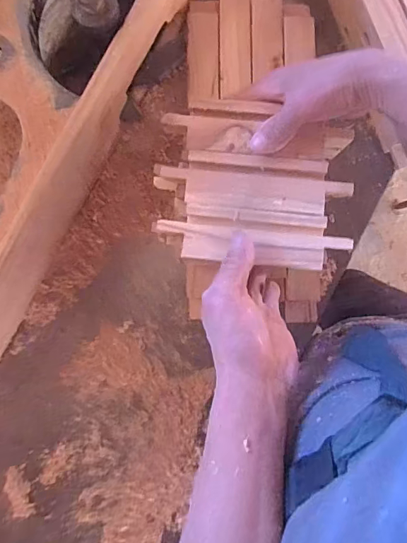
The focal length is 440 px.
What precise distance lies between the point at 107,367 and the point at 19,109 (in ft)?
1.048

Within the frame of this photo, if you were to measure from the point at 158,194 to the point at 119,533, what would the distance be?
419 millimetres

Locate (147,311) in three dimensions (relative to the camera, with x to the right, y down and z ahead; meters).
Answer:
(-0.068, 0.045, 0.574)

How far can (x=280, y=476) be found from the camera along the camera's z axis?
1.119ft

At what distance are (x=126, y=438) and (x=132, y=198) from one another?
300 millimetres

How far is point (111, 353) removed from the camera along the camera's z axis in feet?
1.890

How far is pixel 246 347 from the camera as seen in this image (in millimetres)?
334

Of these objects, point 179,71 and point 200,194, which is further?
point 179,71

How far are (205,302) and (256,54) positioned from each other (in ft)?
1.089

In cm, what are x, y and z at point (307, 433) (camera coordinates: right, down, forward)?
(8.3, 12.2, 35.6)

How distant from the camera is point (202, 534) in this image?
32.5 centimetres

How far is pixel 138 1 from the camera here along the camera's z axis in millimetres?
430

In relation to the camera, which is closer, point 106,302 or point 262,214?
point 262,214

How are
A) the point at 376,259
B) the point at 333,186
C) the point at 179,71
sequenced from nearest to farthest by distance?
the point at 333,186 → the point at 179,71 → the point at 376,259

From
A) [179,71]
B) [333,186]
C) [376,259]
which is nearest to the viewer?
[333,186]

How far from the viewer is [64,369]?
583mm

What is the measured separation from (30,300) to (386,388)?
0.442 m

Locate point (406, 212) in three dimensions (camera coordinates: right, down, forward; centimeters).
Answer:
(65.3, -19.4, 133.5)

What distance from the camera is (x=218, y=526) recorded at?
1.050 feet

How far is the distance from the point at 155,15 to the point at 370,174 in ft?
1.091

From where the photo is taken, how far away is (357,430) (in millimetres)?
318

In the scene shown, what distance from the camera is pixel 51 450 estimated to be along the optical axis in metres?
0.594
